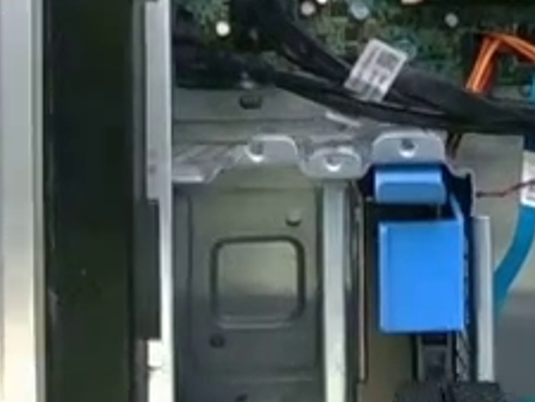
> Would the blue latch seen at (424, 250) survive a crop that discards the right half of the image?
no
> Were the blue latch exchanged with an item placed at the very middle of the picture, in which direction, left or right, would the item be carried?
right
